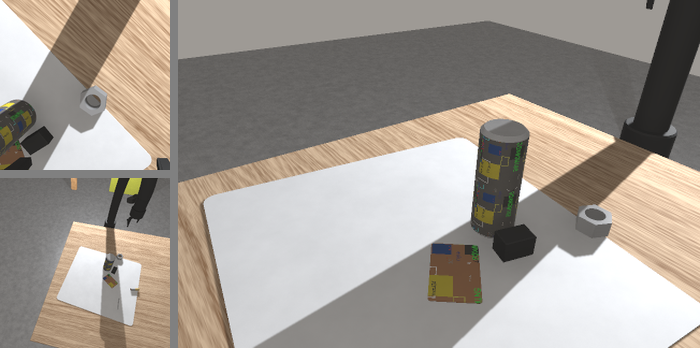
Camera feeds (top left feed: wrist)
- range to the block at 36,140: 37.0 cm
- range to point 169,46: 32.8 cm
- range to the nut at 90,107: 35.9 cm
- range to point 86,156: 39.1 cm
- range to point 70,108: 37.7 cm
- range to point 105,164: 38.7 cm
